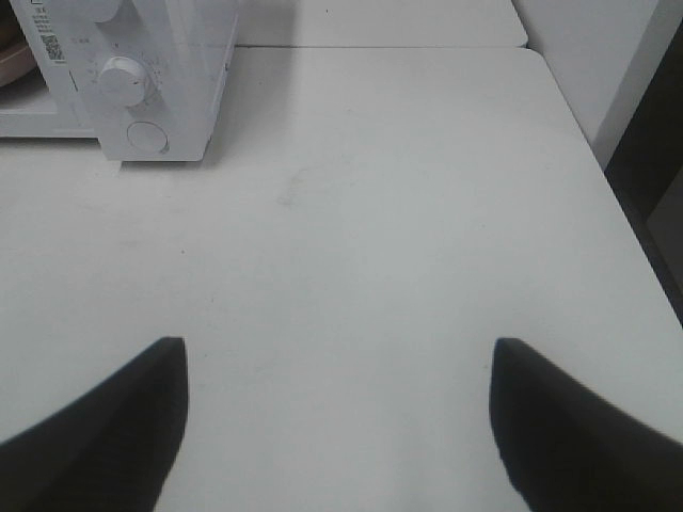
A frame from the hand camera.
the spot at (4, 49) camera range: 52 centimeters
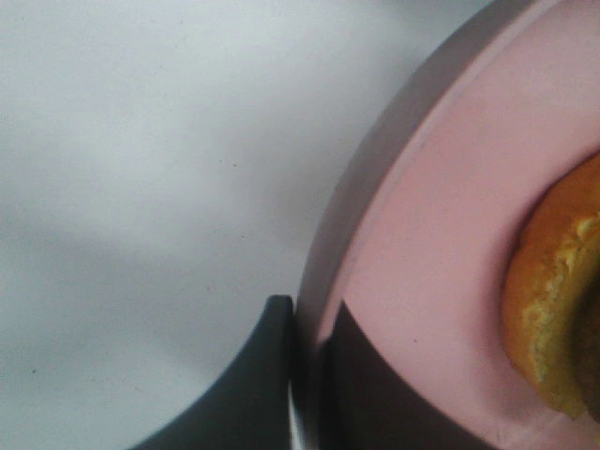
the spot at (72, 217) camera range: 19 centimeters
